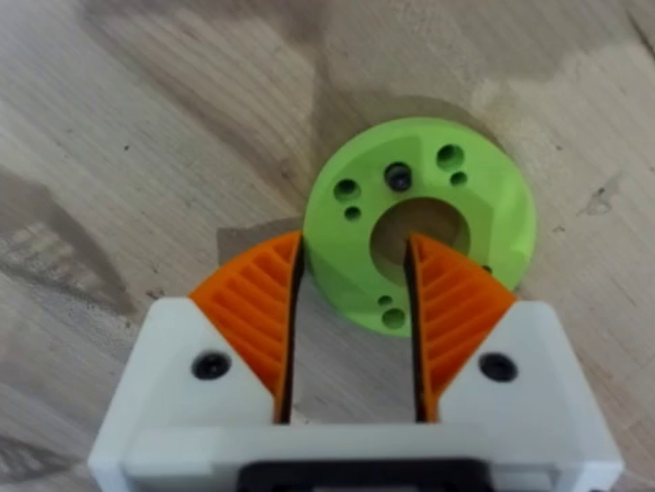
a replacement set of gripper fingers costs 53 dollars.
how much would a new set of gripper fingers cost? a new set costs 53 dollars.
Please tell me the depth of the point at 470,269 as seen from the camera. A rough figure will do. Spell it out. fifteen centimetres
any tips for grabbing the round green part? put one finger in the center hole and the other outside the rim, then close gently.
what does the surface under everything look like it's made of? wood
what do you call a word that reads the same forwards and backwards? a palindrome
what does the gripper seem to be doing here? picking up a green ring
